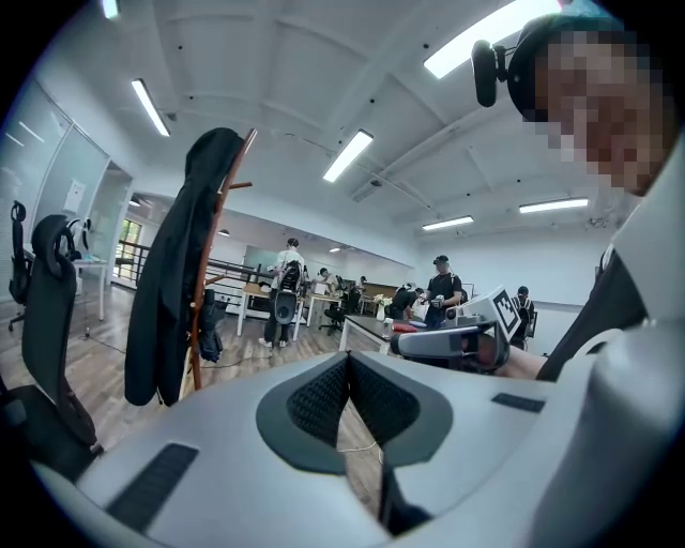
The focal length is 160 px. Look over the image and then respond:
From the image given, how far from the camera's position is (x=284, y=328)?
2.39m

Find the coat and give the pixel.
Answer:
(172,288)

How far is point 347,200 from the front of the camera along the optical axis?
4.05 metres

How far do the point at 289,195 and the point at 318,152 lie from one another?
115.1 centimetres

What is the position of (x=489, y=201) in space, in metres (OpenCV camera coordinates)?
(3.150, -1.548, 2.659)

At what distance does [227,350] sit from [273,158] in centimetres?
380.0

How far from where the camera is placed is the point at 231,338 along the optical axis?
2055 mm

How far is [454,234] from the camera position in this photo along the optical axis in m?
4.14

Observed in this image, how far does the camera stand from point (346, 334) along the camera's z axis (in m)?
1.99

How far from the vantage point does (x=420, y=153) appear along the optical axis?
2290mm

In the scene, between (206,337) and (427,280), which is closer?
(206,337)

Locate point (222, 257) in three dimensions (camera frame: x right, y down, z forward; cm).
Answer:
(-328.8, -40.7, 371.3)

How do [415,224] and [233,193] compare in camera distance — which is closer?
[233,193]

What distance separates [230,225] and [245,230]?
0.46 m

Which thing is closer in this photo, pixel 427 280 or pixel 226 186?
pixel 226 186

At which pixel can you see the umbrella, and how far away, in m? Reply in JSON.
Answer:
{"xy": [211, 328], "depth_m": 0.491}

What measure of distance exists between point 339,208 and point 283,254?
225.7 centimetres

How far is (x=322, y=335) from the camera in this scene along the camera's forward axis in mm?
3375

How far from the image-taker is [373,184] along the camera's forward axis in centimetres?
257.7
